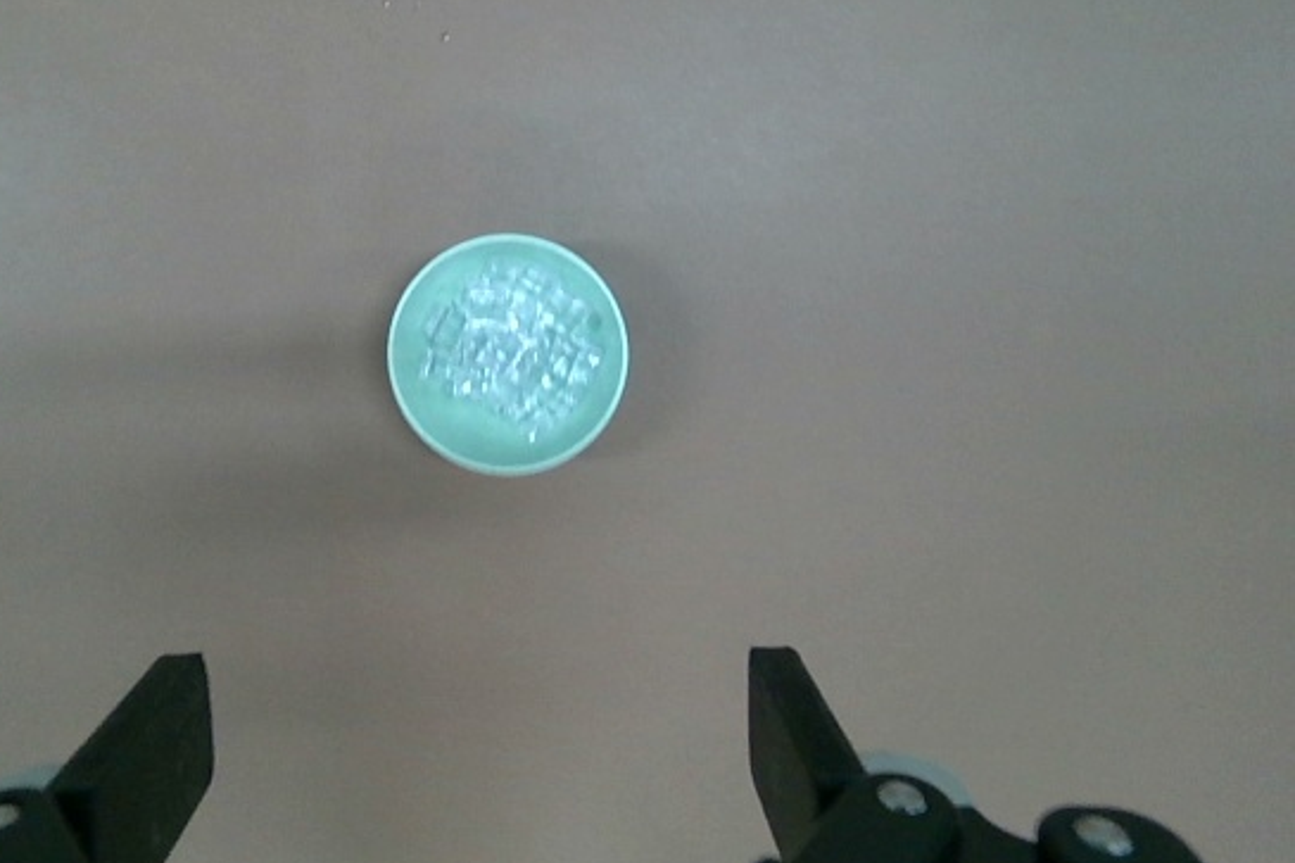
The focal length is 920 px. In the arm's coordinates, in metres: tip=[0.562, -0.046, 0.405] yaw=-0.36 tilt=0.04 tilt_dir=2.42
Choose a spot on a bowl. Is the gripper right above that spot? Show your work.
Bowl: pixel (509, 355)
Where the gripper would land: (538, 366)
Offset right in the picture ≈ -0.016 m
Offset up in the picture ≈ 0.007 m
Picture right, in the arm's axes = (cos(yaw), sin(yaw)) = (cos(-0.36), sin(-0.36)) = (0.936, -0.352)
Picture up, in the arm's axes = (-sin(yaw), cos(yaw)) = (0.352, 0.936)
Move = offset right * picture right + offset up * picture up = -0.016 * (0.936, -0.352) + 0.007 * (0.352, 0.936) = (-0.013, 0.012) m
Goal = tip + move = (0.562, -0.046) + (-0.013, 0.012) = (0.549, -0.034) m
Length of the move = sqrt((-0.013)^2 + 0.012^2) = 0.018 m
Lined up (within 0.02 m)? 0.018 < 0.02, so yes
